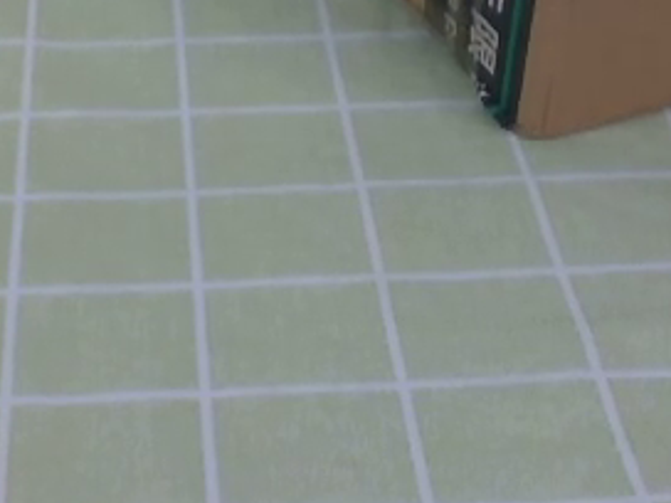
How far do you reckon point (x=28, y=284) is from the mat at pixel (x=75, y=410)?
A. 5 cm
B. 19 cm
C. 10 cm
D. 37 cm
A.
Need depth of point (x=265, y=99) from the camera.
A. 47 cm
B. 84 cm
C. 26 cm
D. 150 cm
A.
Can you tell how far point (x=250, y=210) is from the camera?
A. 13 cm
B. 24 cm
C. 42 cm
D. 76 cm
C.
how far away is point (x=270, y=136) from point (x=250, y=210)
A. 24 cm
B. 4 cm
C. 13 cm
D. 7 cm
B.
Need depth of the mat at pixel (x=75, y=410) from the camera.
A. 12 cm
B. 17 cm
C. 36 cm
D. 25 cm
C.
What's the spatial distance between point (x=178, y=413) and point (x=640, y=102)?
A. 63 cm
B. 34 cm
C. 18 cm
C.
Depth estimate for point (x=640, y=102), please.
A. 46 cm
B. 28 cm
A.
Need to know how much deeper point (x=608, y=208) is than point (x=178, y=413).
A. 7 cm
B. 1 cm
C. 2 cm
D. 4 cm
A.
